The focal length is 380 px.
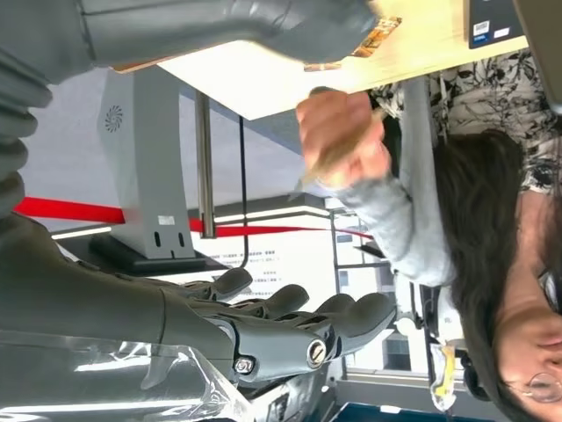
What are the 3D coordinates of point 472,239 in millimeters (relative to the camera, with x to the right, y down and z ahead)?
(322, 48, 637)

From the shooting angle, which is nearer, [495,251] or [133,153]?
[495,251]

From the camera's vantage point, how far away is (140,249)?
1.098 meters

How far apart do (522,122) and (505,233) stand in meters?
0.184

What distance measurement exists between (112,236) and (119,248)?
90mm

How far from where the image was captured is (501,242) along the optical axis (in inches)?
24.96

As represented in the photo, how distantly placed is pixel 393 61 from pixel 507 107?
8.83 inches

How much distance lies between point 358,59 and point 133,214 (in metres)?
0.831

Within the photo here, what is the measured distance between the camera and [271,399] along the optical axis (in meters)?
2.595

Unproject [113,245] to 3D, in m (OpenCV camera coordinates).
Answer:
(-0.498, 0.103, 1.113)

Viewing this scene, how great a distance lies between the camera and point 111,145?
3.977 ft

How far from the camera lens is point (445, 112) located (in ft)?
2.190

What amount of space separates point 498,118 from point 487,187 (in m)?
0.119

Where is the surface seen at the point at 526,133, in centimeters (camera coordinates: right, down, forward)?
(40.3, -12.8, 62.3)

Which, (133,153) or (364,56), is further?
(133,153)

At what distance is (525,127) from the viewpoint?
0.623 m

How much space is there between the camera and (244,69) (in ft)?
1.720

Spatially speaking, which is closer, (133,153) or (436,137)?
(436,137)

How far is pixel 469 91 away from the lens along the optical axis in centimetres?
64.8

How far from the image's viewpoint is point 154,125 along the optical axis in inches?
47.70

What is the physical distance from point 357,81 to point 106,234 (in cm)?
92.1
